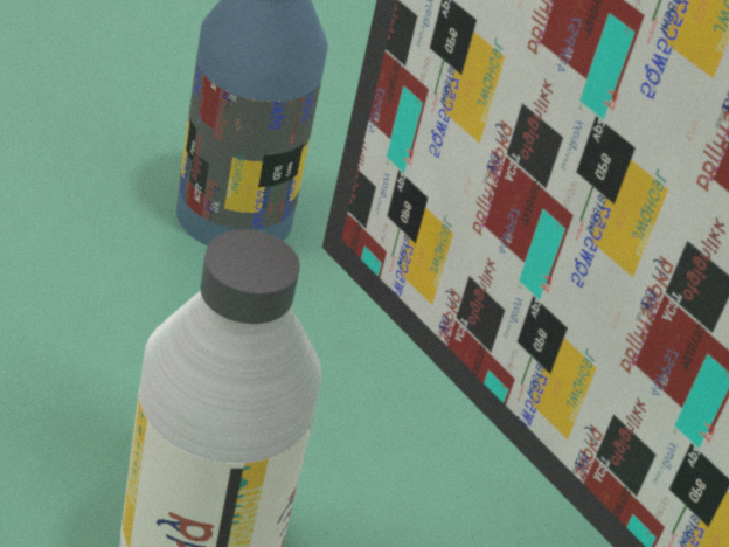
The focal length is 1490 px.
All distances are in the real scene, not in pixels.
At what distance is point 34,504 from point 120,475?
0.036m

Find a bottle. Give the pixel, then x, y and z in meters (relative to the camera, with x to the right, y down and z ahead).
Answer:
[220,434], at (-0.046, 0.051, 0.474)

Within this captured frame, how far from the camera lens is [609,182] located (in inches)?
15.54

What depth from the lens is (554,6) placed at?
39.2 centimetres

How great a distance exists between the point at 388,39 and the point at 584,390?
121 mm

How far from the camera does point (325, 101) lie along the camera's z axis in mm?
810

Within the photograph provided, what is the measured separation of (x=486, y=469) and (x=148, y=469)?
0.177 meters

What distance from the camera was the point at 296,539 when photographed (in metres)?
0.580

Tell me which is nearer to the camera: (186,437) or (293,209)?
(186,437)

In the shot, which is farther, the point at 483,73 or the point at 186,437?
the point at 186,437

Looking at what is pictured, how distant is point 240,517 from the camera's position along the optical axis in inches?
19.79

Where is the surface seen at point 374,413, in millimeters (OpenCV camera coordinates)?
(4, 60, 639)

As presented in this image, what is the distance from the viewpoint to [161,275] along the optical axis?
2.230 feet

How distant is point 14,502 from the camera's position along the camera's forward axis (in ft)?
1.863

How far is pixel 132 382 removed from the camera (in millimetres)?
626

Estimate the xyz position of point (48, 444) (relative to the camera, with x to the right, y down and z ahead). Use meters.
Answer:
(-0.125, 0.068, 0.592)

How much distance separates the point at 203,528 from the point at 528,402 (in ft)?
0.416
